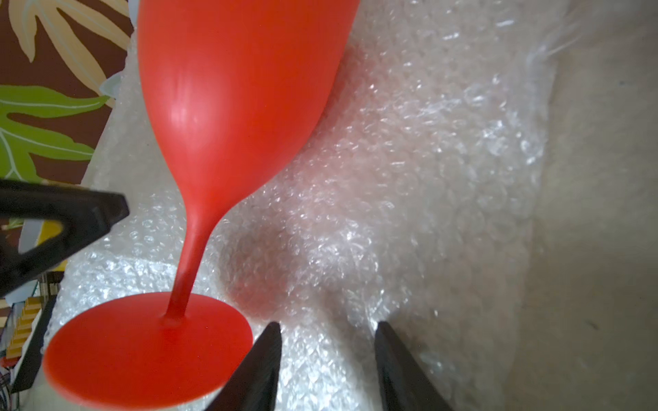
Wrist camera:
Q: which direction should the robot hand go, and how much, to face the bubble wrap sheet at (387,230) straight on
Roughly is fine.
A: right: 0.03 m, up: 0.03 m
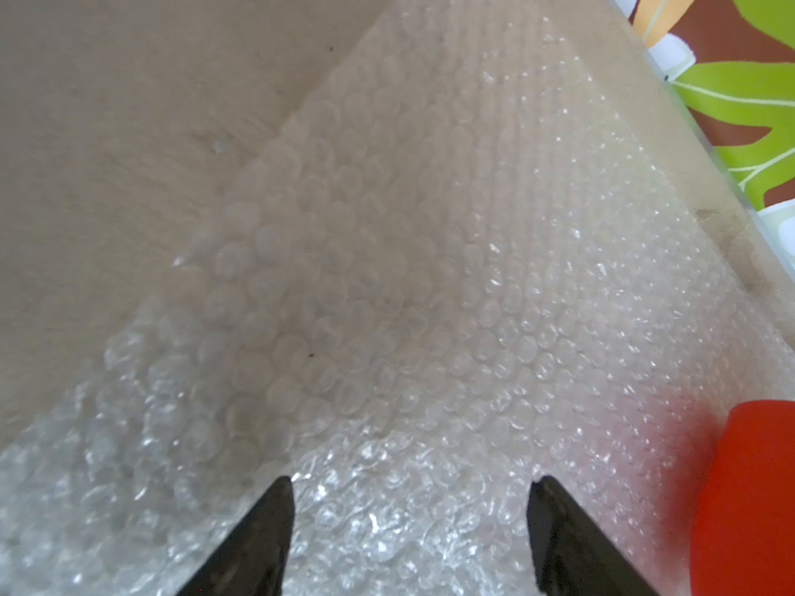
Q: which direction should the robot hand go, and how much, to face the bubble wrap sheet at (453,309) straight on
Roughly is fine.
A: right: 0.01 m, up: 0.02 m
